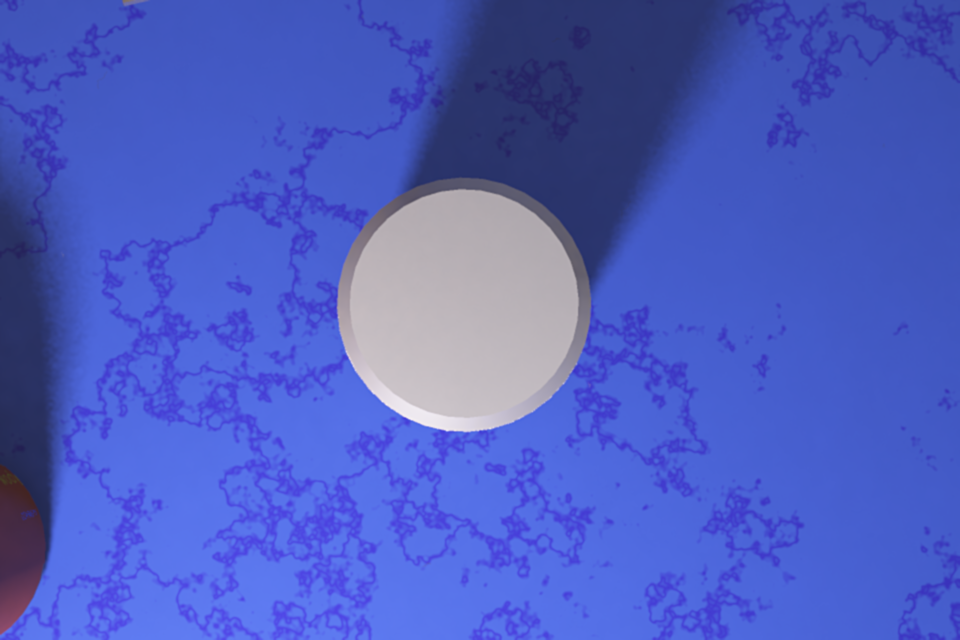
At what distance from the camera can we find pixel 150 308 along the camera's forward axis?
0.48 m

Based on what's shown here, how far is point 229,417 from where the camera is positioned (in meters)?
0.48

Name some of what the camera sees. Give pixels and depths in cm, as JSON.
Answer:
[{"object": "can", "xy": [464, 304], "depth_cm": 37.7}]

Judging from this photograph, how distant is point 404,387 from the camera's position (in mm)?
375

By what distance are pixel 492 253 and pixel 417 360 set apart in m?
0.04

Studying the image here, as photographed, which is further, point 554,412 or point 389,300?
point 554,412

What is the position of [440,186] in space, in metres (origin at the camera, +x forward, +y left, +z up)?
(0.380, 0.011, 0.039)

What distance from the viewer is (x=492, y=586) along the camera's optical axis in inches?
19.01

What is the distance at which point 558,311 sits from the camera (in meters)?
0.38

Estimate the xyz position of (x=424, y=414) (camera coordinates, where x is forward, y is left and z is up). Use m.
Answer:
(0.376, 0.016, -0.027)

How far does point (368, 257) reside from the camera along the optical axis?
14.83 inches

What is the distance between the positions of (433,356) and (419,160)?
0.13 m

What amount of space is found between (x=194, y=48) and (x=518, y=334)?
19.4 centimetres

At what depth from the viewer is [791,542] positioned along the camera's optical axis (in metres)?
0.48

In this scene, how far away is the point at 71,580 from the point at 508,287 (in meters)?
0.22

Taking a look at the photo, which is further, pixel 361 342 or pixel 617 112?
pixel 617 112

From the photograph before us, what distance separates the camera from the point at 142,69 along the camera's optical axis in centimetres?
48.9
